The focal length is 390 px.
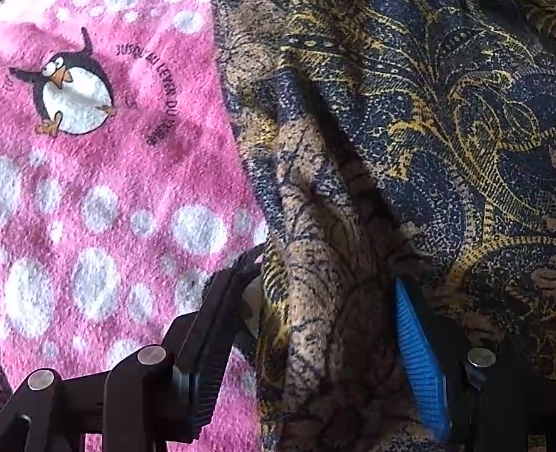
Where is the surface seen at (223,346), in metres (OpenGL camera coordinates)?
(-0.014, -0.030, -0.094)

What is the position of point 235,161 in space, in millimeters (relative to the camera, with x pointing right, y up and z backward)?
(-16, 24, -140)

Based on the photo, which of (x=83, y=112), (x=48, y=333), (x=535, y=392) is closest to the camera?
(x=535, y=392)

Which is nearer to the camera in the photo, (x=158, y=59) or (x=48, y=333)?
(x=48, y=333)

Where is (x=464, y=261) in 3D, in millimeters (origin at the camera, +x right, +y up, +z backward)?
(65, -13, -124)

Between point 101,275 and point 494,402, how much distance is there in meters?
0.111

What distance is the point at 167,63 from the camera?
0.140 meters

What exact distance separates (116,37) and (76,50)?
0.060ft

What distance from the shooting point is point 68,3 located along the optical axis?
13.6cm

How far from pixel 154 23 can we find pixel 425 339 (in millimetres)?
155

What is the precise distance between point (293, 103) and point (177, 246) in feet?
0.193

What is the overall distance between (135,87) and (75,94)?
0.97 inches

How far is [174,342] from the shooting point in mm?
88

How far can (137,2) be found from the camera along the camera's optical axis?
0.143m

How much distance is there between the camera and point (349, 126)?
0.399 feet

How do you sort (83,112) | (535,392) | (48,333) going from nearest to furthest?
(535,392)
(48,333)
(83,112)

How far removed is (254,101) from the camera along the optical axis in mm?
130

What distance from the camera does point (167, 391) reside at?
0.247 feet

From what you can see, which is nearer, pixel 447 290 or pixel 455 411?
pixel 455 411

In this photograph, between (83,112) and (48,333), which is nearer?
(48,333)

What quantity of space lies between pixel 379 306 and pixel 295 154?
0.173 feet

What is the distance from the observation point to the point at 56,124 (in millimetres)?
119

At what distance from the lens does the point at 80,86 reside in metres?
0.128
